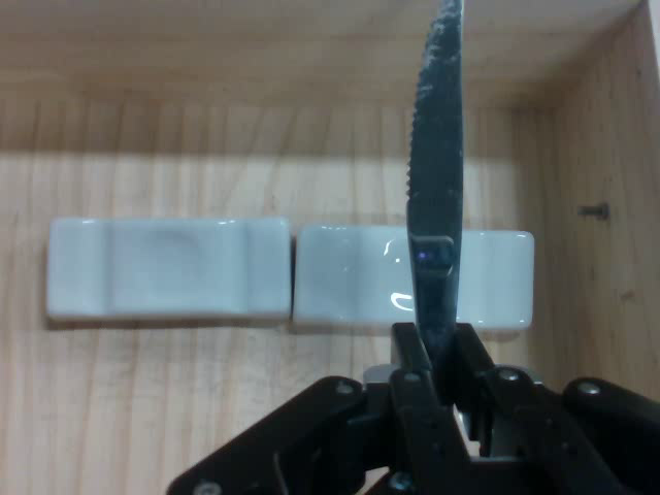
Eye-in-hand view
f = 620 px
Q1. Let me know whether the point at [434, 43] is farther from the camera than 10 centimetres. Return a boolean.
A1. true

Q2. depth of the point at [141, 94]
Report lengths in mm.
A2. about 309 millimetres

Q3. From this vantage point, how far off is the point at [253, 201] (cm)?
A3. about 30.8 centimetres

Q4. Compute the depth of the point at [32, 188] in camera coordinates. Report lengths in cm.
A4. about 30.5 centimetres

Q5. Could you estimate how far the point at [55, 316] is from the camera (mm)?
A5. about 278 millimetres

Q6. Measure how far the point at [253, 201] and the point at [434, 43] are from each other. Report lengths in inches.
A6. about 6.2 inches

